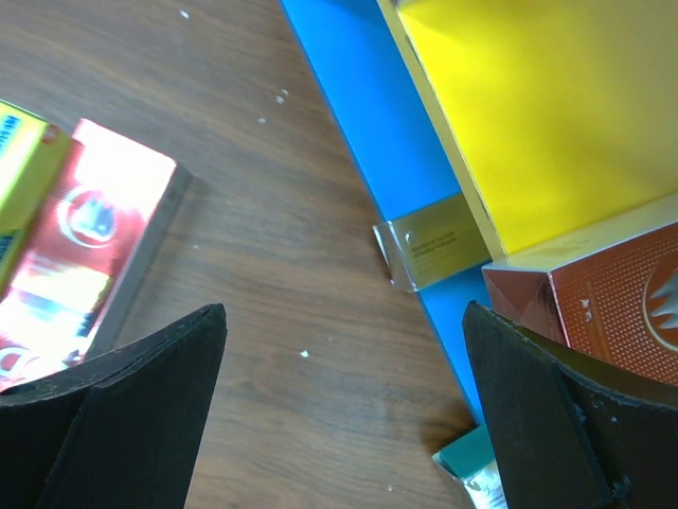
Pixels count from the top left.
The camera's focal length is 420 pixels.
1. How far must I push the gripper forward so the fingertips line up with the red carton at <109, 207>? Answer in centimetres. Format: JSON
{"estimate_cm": 9.0}
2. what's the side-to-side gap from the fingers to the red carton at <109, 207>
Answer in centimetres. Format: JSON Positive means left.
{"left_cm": 13.3}
